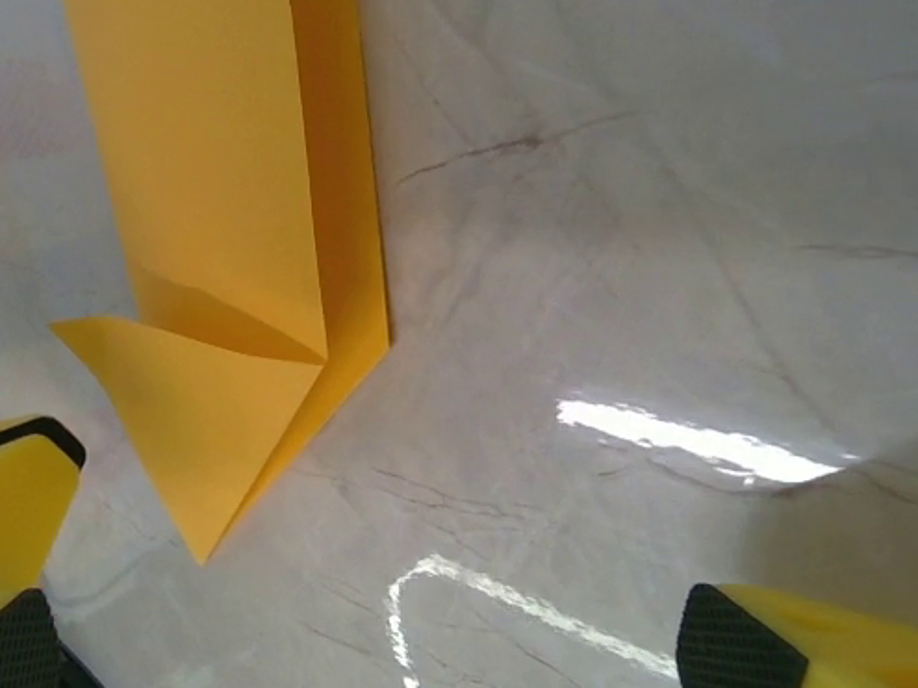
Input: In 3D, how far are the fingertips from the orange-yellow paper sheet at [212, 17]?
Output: Roughly 0.100 m.
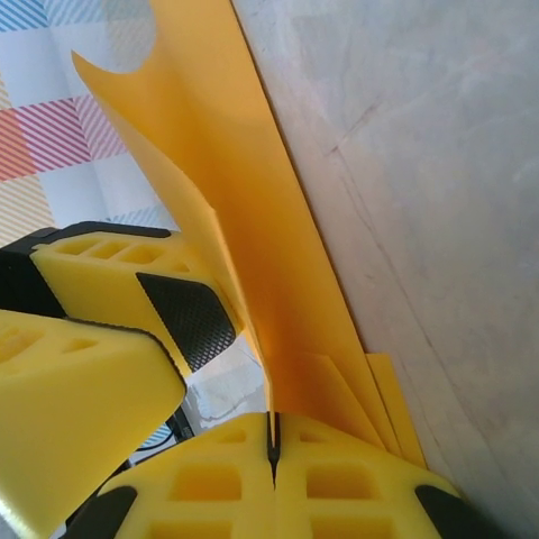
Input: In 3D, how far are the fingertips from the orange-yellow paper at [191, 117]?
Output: Roughly 0.074 m.
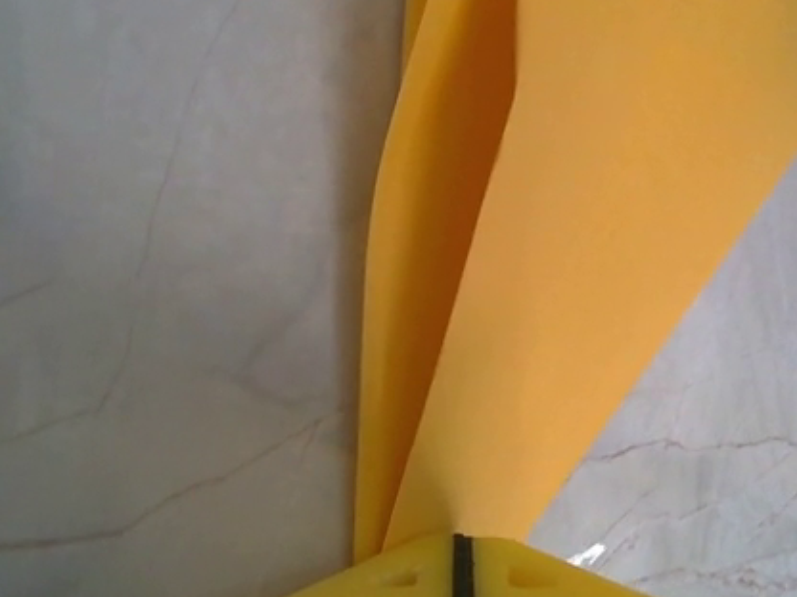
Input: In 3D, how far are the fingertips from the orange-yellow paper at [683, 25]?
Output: Roughly 0.080 m.
